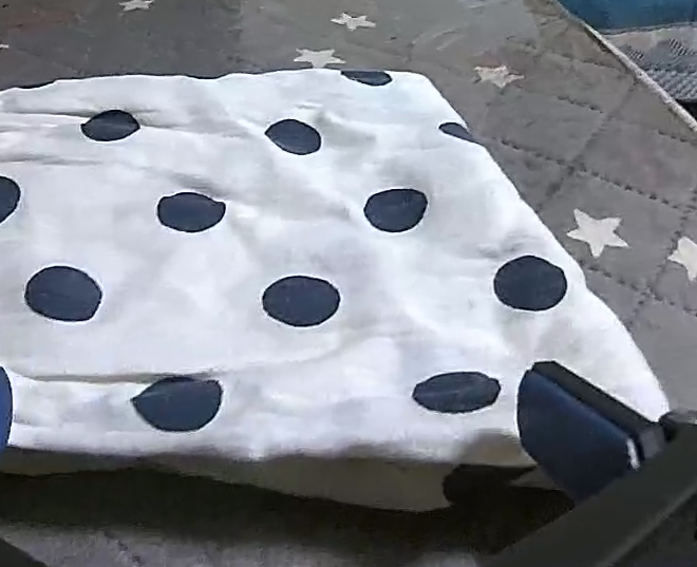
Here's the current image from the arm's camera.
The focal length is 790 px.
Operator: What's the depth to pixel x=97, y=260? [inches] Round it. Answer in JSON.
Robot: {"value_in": 8}
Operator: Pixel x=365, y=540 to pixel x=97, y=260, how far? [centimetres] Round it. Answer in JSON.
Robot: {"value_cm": 10}
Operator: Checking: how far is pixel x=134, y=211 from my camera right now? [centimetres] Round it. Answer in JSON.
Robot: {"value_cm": 22}
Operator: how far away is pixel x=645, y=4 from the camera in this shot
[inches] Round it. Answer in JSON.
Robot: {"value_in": 57}
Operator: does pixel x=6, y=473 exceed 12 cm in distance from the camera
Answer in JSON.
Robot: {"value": true}
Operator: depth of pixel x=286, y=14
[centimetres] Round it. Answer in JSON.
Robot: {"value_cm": 42}
